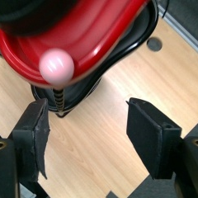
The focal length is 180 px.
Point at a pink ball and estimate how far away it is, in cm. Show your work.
Location: (57, 67)
Edges: (43, 53), (70, 80)
Span in pixels = √((70 − 43)² + (80 − 53)²) = 38 px
Physical span ≈ 3.3 cm
Distance from the camera = focal length × physical span ÷ span in pixels = 180 × 3.3 ÷ 38 = 15.6 cm
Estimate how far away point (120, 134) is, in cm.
48.6
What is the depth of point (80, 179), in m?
0.458
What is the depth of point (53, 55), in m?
0.151
